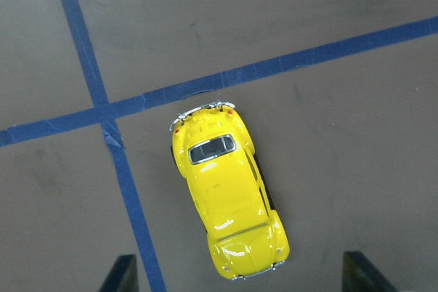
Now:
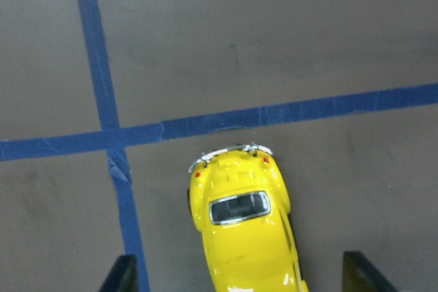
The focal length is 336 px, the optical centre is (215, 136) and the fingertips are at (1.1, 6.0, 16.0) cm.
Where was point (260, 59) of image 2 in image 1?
[216, 33]
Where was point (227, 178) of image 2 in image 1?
[200, 129]
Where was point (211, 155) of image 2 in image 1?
[185, 114]
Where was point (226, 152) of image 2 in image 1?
[198, 111]
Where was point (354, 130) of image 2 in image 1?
[299, 82]
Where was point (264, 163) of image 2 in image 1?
[228, 114]
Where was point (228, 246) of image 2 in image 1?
[205, 178]
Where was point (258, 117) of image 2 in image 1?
[220, 80]
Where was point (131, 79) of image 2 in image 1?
[113, 62]
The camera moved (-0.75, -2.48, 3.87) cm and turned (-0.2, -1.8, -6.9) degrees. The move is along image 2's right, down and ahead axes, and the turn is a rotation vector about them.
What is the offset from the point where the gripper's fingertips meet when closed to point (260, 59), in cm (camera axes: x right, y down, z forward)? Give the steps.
Same point in image 1: (216, 33)
Lens distortion: small
With the camera's turn undone = (216, 33) rotated by (0.2, 1.8, 6.9) degrees = (239, 33)
Shift in y = 33 - 59 = -26 px
Pixels from centre = 33 - 136 = -103 px
Depth = (focal length · move down - pixels from centre · move ahead) / shift = (336 · (-2.48) - (-103) · 3.87) / (-26) = (-833.28 - (-398.61)) / (-26) = -434.67 / (-26) = 16.7 cm
Right of the camera = (x - centre x) · depth / focal length = (260 - 215) · 16.7 / 336 = 2.2 cm
Down from the camera = (y - centre y) · depth / focal length = (59 - 136) · 16.7 / 336 = -3.8 cm
From the fingertips = (right, down, depth) - fingertips = (2.2, -3.8, 16.7) - (1.1, 6.0, 16.0) = (1.1, -9.8, 0.7) cm
Between the fingers? no
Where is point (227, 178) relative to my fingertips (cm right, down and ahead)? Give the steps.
Same point in image 1: (200, 129)
Lens distortion: small
With the camera's turn undone = (200, 129) rotated by (0.2, 1.8, 6.9) degrees = (212, 127)
Shift in y = 127 - 178 = -51 px
Pixels from centre = 127 - 136 = -9 px
Depth = (focal length · move down - pixels from centre · move ahead) / shift = (336 · (-2.48) - (-9) · 3.87) / (-51) = (-833.28 - (-34.83)) / (-51) = -798.45 / (-51) = 15.7 cm
Right of the camera = (x - centre x) · depth / focal length = (227 - 215) · 15.7 / 336 = 0.6 cm
Down from the camera = (y - centre y) · depth / focal length = (178 - 136) · 15.7 / 336 = 2.0 cm
From the fingertips = (right, down, depth) - fingertips = (0.6, 2.0, 15.7) - (1.1, 6.0, 16.0) = (-0.5, -4.0, -0.3) cm
Between the fingers? no
